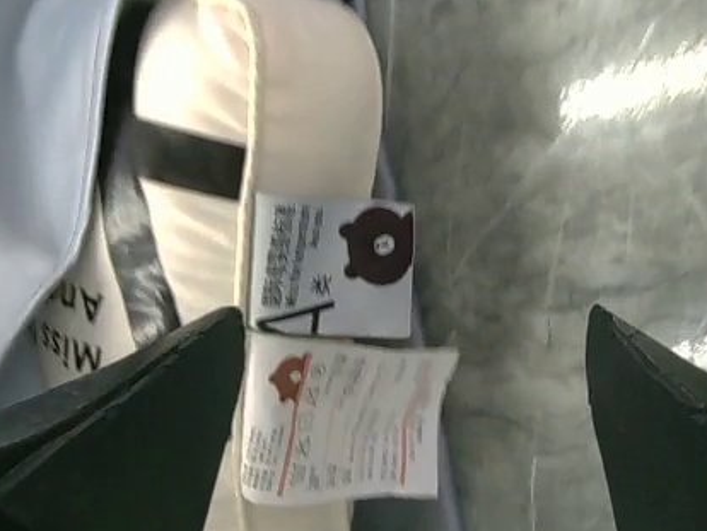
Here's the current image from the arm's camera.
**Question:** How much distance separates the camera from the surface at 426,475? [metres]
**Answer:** 0.221 m

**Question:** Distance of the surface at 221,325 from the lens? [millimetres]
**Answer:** 138 mm

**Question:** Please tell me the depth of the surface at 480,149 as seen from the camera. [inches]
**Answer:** 8.4 in

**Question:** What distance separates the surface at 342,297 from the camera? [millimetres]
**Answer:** 189 mm

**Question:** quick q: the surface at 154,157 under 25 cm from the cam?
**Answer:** yes

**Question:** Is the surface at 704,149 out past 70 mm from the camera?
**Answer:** yes

